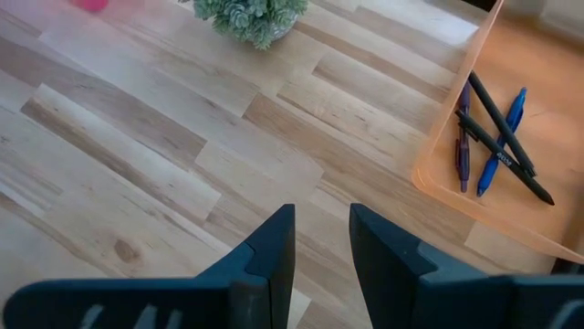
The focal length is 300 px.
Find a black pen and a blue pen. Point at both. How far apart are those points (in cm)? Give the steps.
Black pen: pixel (475, 131), depth ≈ 31.5 cm
Blue pen: pixel (516, 111), depth ≈ 33.5 cm
Offset in the image plane ≈ 6.4 cm
Depth offset = 33.5 − 31.5 = 2.0 cm
Straight-line distance = √(offset in the image plane² + depth offset²) = √(6.4² + 2.0²) = 6.7 cm
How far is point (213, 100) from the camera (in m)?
0.36
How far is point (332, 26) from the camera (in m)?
0.38
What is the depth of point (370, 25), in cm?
37.6
